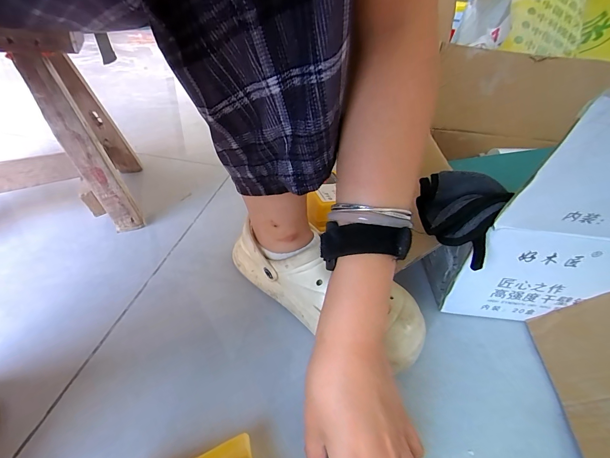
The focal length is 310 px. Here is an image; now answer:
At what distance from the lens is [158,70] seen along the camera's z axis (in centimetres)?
125.7

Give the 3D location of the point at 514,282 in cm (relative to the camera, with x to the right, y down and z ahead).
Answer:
(22.9, 5.8, 34.3)

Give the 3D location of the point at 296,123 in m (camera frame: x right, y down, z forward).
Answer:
(-0.006, -0.069, 0.205)

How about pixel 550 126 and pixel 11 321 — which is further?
pixel 550 126

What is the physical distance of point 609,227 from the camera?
0.292m

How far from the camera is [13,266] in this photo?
1.253 ft

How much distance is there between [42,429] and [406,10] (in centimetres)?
40.3

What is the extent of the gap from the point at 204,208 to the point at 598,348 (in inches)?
20.62

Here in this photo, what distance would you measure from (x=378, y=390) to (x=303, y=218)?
0.177 m

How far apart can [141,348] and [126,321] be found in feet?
0.123

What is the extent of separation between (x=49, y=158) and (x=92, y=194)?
0.239ft

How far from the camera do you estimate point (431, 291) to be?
409mm

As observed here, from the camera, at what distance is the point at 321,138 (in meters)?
0.205

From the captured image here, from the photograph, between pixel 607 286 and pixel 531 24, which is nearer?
pixel 607 286

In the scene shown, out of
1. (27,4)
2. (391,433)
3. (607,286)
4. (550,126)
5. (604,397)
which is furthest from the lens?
(550,126)

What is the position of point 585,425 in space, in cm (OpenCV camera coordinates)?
(24.9, 17.4, 27.8)

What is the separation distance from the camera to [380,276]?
0.692 feet

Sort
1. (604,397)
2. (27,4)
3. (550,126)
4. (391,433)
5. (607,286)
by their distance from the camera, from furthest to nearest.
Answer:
1. (550,126)
2. (607,286)
3. (604,397)
4. (27,4)
5. (391,433)

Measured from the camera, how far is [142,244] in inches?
17.10

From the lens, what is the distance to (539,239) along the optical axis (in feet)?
0.992

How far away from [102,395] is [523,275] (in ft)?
1.404

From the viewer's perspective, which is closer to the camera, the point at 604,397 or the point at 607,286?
the point at 604,397

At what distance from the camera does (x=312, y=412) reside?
0.211 meters
